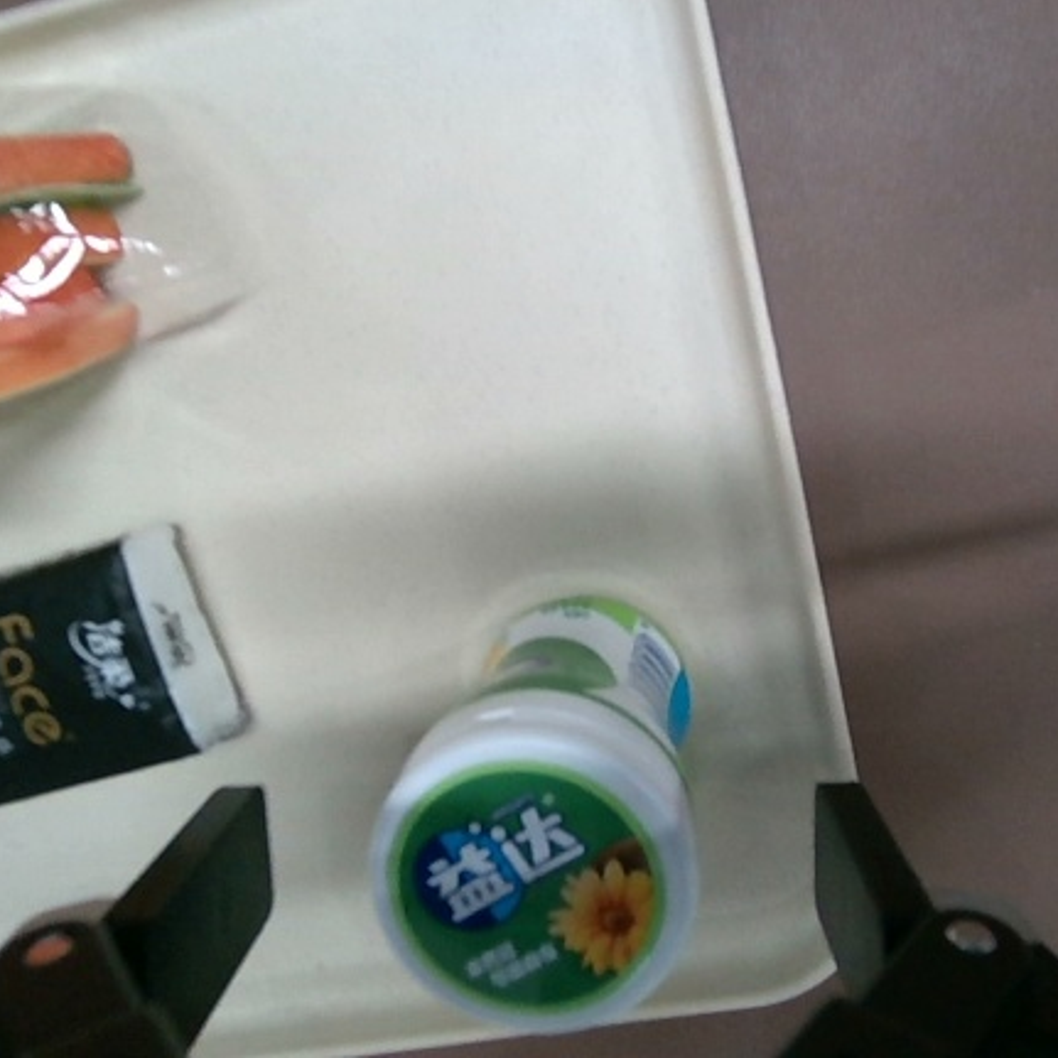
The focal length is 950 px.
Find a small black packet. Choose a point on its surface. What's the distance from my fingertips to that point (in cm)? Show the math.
Where the fingertips would meet: pixel (550, 795), depth ≈ 15.5 cm
Small black packet: pixel (72, 671), depth ≈ 21.6 cm
Ahead = object depth - fingertip depth = 21.6 - 15.5 = 6.1 cm
Right of the fingertips ≈ -11.4 cm
Down from the fingertips ≈ -0.7 cm
Total distance = sqrt(ahead^2 + right^2 + down^2) = sqrt(6.1^2 + (-11.4)^2 + (-0.7)^2) = 12.9 cm
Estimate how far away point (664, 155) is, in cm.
21.1
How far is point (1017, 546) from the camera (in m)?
0.220
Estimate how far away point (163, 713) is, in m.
0.217
